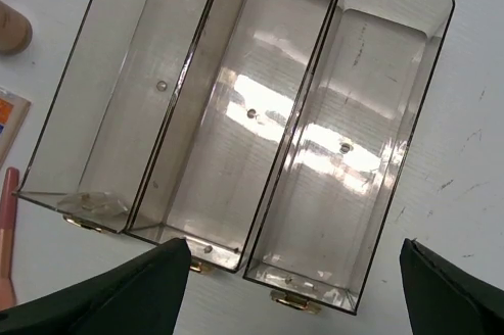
Which way, and how far, should the hand shift sideways to be centered on the slim pink brush?
(A) right: 24.6 cm
(B) left: 24.6 cm
(B)
Which way, and how far, should the hand shift sideways to be centered on the tan bottle?
(A) left: 23.1 cm
(B) right: 23.1 cm
(A)
Which way, and how far, should the hand shift sideways to be centered on the multicoloured palette?
(A) right: 24.6 cm
(B) left: 24.6 cm
(B)
How much approach distance remains between the fingertips and the slim pink brush?
(A) 6.2 cm
(B) 9.6 cm
(A)
Would the tan bottle remain out ahead of the end effector after it moves 43 cm forward?
(A) Yes
(B) No
(B)
